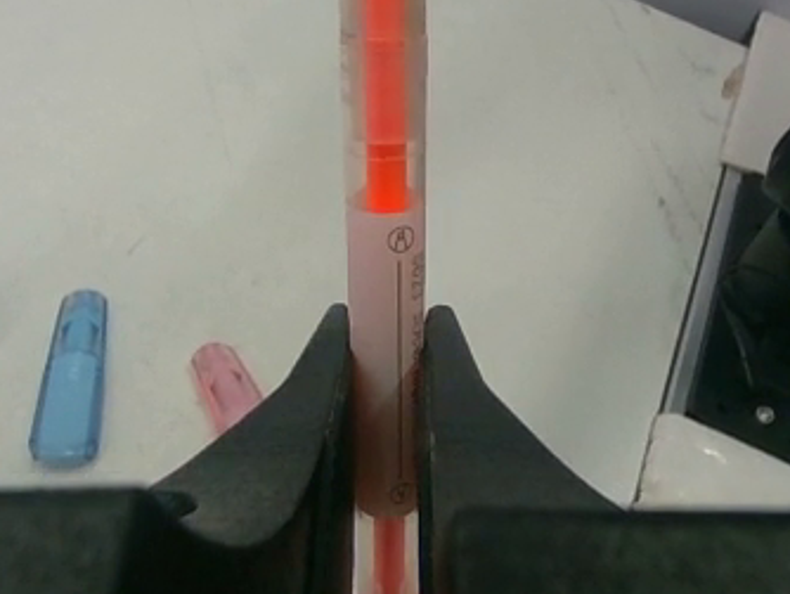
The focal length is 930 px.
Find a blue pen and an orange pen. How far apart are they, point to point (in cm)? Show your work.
Blue pen: pixel (69, 410), depth ≈ 38.4 cm
Orange pen: pixel (384, 43), depth ≈ 10.7 cm
Difference in the image plane ≈ 17.9 cm
Depth difference = 38.4 − 10.7 = 27.7 cm
Straight-line distance = √(difference in the image plane² + depth difference²) = √(17.9² + 27.7²) = 33.0 cm
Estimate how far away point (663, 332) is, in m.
0.500
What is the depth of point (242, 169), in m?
0.511
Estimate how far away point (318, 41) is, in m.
0.597
